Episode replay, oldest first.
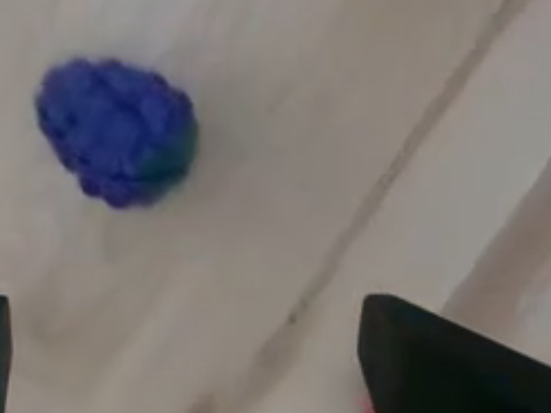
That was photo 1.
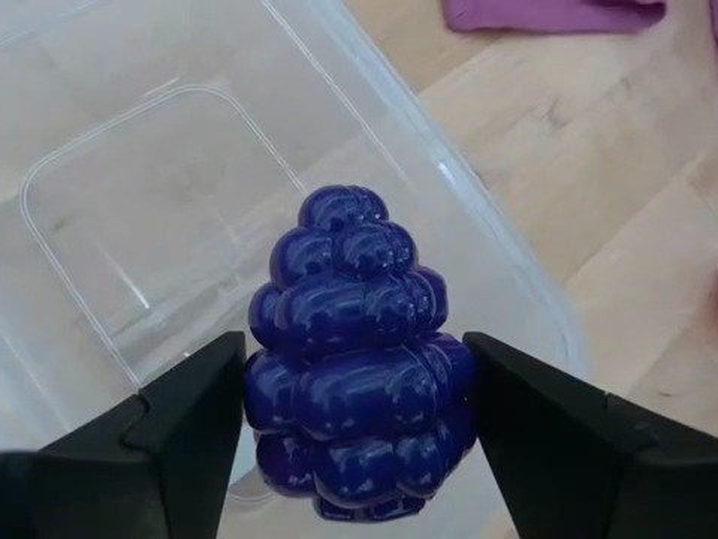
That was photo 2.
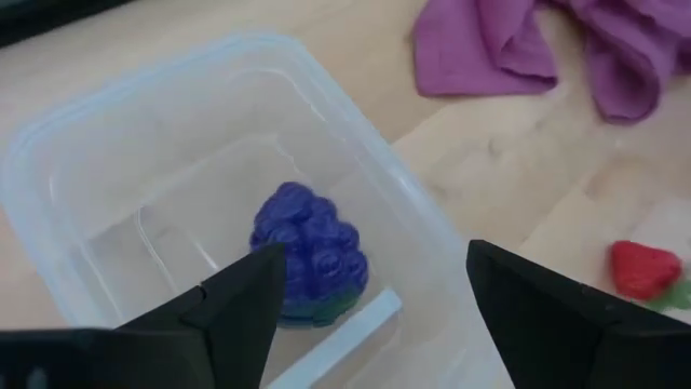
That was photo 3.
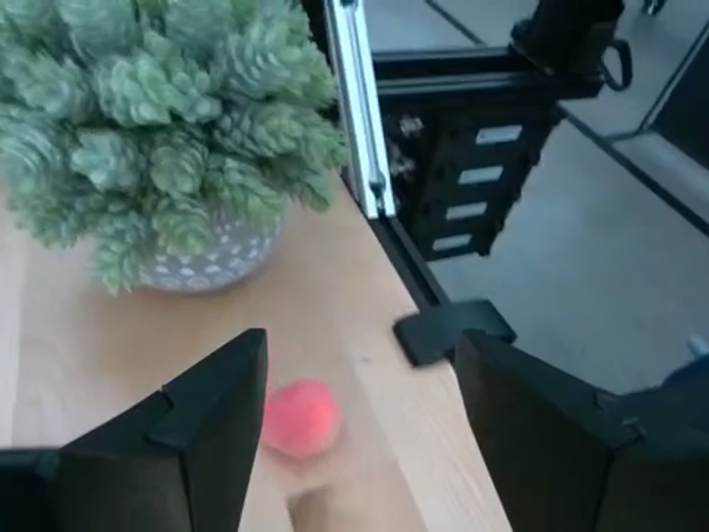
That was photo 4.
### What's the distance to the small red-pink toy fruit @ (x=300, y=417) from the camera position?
~17.6 centimeters

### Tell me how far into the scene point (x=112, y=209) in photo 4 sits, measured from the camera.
~16.3 centimeters

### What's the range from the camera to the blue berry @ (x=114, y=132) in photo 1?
~23.3 centimeters

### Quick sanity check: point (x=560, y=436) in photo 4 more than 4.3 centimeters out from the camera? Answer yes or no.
yes

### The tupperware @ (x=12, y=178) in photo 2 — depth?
~14.7 centimeters

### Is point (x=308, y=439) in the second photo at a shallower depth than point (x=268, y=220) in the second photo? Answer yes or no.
yes

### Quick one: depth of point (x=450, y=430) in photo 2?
~9.0 centimeters

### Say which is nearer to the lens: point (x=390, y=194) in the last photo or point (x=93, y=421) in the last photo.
point (x=93, y=421) in the last photo

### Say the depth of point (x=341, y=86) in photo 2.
~18.8 centimeters

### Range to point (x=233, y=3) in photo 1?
~27.1 centimeters

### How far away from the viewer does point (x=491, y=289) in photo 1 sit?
~29.4 centimeters

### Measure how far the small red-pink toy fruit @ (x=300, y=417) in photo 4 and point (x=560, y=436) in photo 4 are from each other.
~12.1 centimeters

